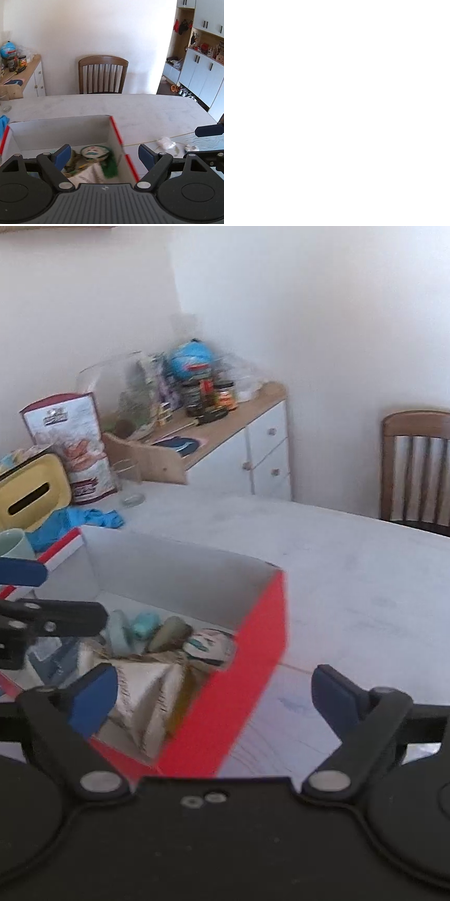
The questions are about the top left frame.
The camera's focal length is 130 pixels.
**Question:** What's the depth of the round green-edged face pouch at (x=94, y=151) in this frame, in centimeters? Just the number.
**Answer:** 30.9

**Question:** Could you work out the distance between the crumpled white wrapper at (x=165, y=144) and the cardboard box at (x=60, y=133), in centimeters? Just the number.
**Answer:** 32.0

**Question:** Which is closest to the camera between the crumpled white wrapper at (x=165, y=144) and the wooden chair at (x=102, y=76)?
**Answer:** crumpled white wrapper

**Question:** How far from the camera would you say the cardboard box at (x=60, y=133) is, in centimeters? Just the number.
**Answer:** 32.8

